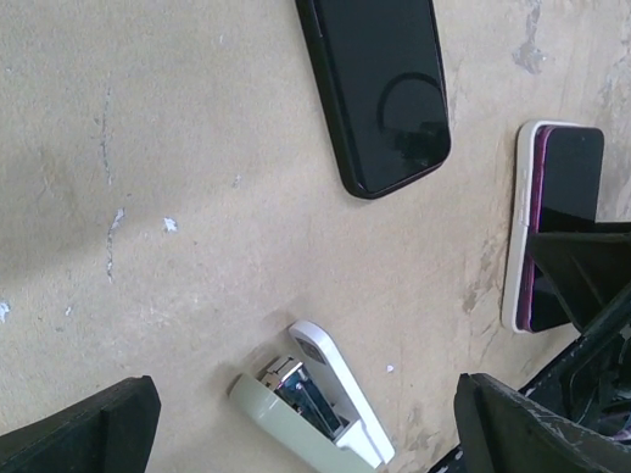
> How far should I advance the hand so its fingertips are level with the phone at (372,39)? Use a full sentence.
Moving straight along its axis, the tool tip reaches the level of the phone at (372,39) after 18.1 cm.
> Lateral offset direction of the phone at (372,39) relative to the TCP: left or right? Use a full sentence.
With the gripper as reference, the phone at (372,39) sits to the right.
